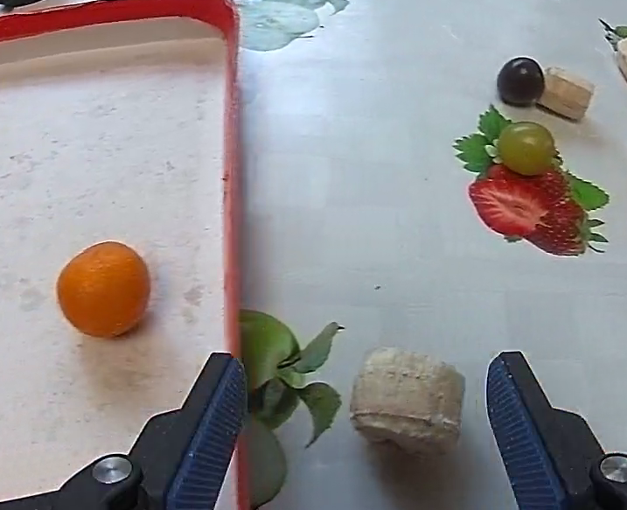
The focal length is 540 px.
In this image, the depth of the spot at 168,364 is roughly 19 centimeters.
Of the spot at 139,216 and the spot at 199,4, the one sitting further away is the spot at 199,4.
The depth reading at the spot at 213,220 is 22 centimeters.
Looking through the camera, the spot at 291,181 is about 24 centimeters away.
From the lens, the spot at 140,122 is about 25 centimeters away.
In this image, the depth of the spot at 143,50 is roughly 29 centimeters.
